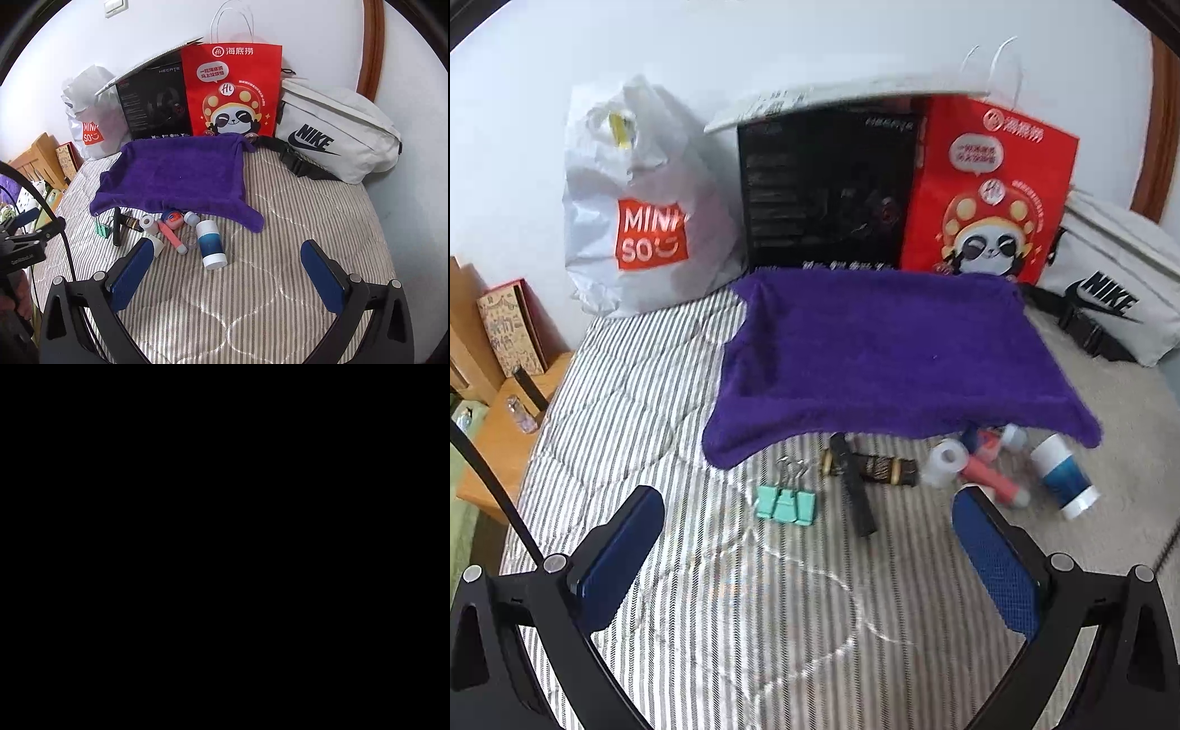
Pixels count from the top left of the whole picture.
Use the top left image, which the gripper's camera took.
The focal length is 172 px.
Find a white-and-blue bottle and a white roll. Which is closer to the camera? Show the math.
White-and-blue bottle: at (211, 244), depth ≈ 24.9 cm
White roll: at (147, 223), depth ≈ 28.9 cm
Depths: 24.9 < 28.9
Closer to the camera: white-and-blue bottle
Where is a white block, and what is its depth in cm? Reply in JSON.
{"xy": [157, 246], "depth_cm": 26.0}
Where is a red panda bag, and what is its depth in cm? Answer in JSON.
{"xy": [232, 92], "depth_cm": 36.7}
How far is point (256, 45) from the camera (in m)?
0.276
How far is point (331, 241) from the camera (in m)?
0.269
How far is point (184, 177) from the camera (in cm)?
38.2
